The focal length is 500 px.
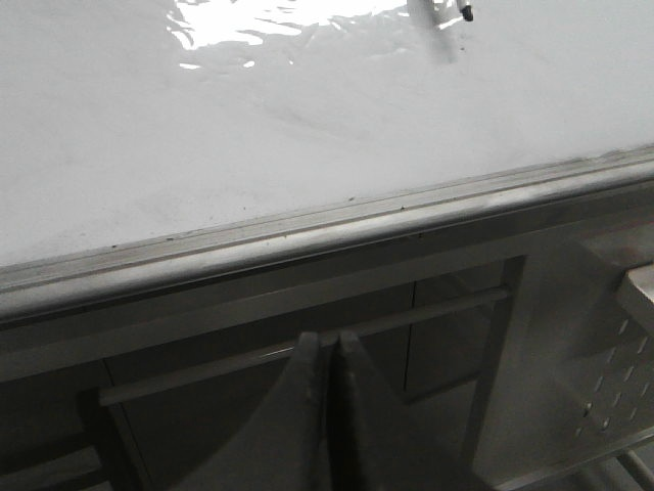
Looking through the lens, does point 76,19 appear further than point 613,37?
No

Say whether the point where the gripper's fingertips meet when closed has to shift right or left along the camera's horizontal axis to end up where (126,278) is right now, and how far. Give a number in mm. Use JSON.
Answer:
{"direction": "left", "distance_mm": 87}

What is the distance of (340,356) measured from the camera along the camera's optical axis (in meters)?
0.10

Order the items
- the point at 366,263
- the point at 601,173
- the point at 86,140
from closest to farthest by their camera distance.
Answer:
the point at 86,140
the point at 366,263
the point at 601,173

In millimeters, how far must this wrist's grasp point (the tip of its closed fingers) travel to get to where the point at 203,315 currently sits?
129

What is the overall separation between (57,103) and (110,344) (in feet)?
0.36

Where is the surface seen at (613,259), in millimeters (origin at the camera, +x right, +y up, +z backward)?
(214, -25, -380)

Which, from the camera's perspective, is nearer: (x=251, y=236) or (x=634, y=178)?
(x=251, y=236)

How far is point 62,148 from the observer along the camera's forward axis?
0.22m

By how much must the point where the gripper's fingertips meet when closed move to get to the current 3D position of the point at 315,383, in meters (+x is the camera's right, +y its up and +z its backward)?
(-0.002, 0.005, 0.028)

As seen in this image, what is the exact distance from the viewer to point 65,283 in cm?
21.6

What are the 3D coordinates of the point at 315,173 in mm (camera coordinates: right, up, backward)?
(-6, 25, -243)

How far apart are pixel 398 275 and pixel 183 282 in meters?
0.11

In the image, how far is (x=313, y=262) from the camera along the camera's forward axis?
23.8 cm

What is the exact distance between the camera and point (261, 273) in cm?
23.2

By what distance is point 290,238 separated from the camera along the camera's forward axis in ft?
0.77

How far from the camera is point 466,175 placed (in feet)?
0.85

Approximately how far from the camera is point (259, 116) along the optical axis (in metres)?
0.24

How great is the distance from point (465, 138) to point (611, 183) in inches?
3.40

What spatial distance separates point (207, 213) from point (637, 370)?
497mm

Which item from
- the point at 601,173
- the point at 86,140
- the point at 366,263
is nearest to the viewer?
the point at 86,140

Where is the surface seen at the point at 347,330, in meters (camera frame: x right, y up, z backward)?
(0.012, -0.065, -0.308)

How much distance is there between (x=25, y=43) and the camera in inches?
8.90

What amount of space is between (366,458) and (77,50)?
22.9 centimetres

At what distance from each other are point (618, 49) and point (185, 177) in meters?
0.25

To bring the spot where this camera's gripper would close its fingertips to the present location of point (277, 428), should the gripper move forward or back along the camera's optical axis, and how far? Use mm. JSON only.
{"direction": "back", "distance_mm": 42}
